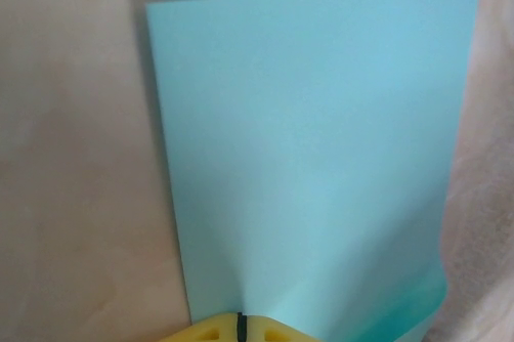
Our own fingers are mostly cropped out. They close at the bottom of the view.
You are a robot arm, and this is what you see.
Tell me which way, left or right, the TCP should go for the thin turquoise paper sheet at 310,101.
Pretty sure it's right.
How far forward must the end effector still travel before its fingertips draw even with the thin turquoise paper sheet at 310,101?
I'd say 0.015 m.
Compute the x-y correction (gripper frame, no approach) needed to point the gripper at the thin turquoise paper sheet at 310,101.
It's 0.014 m to the right and 0.051 m up in the gripper's frame.
